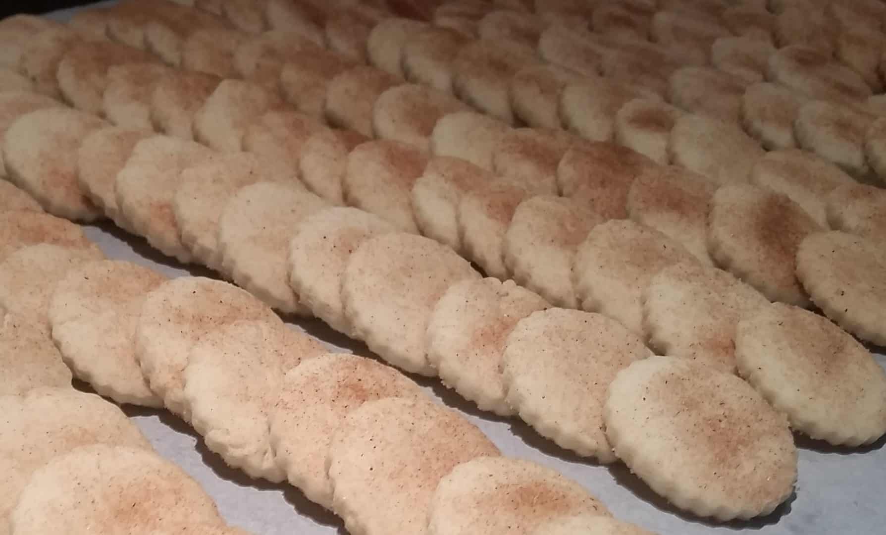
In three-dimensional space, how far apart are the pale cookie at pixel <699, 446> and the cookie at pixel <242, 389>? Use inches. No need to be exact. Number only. 5
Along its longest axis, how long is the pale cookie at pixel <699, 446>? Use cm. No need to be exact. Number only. 5
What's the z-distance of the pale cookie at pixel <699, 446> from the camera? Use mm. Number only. 333
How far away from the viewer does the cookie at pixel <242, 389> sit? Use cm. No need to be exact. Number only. 34
